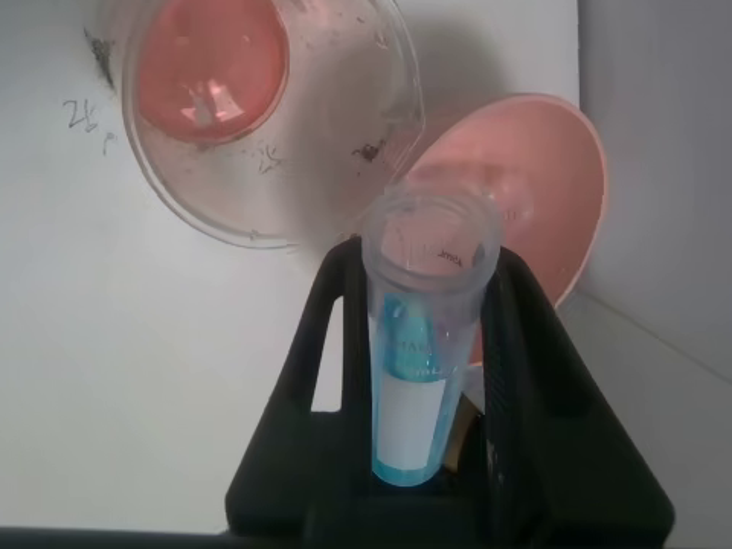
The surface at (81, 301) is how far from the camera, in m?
0.234 m
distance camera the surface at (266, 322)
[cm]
29.1 cm
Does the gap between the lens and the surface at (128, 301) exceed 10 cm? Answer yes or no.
yes
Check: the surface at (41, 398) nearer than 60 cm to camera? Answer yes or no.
yes
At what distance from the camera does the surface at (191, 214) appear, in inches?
9.4 in
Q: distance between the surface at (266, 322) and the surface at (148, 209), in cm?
9.4 cm
